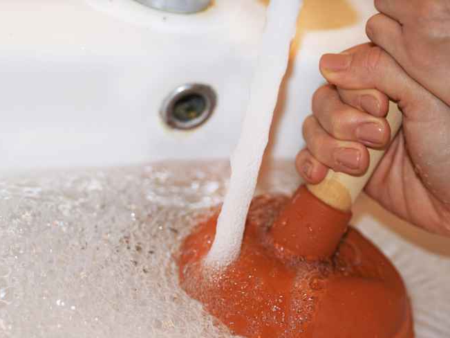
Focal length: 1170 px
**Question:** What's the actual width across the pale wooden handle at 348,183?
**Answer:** 21 millimetres

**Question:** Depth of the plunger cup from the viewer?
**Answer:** 628 millimetres

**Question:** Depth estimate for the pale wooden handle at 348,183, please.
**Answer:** 638 millimetres

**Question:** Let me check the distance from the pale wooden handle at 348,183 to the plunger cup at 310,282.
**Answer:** 58 millimetres

